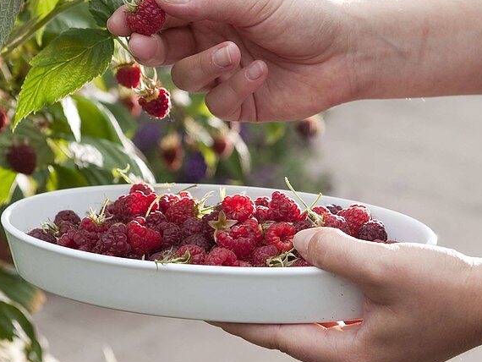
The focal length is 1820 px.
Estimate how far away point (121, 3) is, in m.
1.284
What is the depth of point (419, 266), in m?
1.282
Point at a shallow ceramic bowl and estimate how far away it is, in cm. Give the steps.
Position in the image: (180, 276)
Edge pixels: (13, 251), (434, 244)
Apparent span = √((434 - 13)² + (251 - 244)²) = 421 px
Actual span ≈ 28.8 cm
Distance = focal length × actual span / apparent span = 1820 × 28.8 / 421 = 124.5 cm
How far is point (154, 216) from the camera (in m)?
1.338
